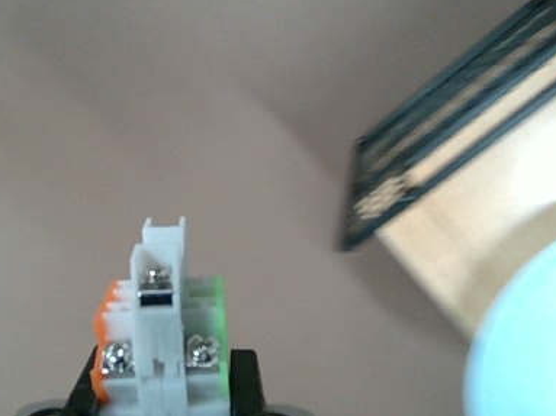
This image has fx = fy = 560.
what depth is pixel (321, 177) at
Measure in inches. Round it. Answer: Around 17 inches.
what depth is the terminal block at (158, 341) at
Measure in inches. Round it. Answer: Around 5 inches.
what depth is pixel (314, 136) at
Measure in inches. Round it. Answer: Around 17 inches.
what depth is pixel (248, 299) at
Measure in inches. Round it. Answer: Around 19 inches.
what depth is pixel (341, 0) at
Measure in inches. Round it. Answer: Around 16 inches.
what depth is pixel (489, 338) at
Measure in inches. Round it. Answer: Around 10 inches.
